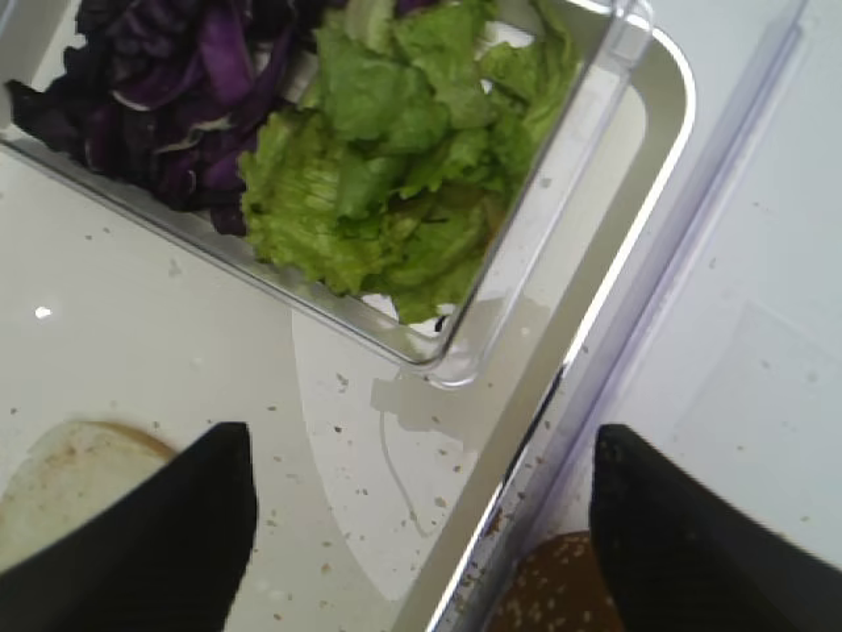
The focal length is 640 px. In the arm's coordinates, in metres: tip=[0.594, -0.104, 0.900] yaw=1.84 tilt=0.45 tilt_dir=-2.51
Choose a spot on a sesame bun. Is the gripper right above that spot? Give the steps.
Sesame bun: pixel (557, 593)
Where the gripper would land: (476, 397)
Error right in the picture ≈ 0.027 m
Error up in the picture ≈ -0.046 m
Picture right, in the arm's axes = (cos(yaw), sin(yaw)) = (cos(1.84), sin(1.84)) = (-0.266, 0.964)
Picture up, in the arm's axes = (-sin(yaw), cos(yaw)) = (-0.964, -0.266)
Move = error right * picture right + error up * picture up = 0.027 * (-0.266, 0.964) + (-0.046) * (-0.964, -0.266) = (0.037, 0.038) m
New position = tip + move = (0.594, -0.104) + (0.037, 0.038) = (0.631, -0.066) m
Distance to move = sqrt(0.037^2 + 0.038^2) = 0.053 m
Lined up (within 0.02 m)? 0.053 >= 0.02, so no
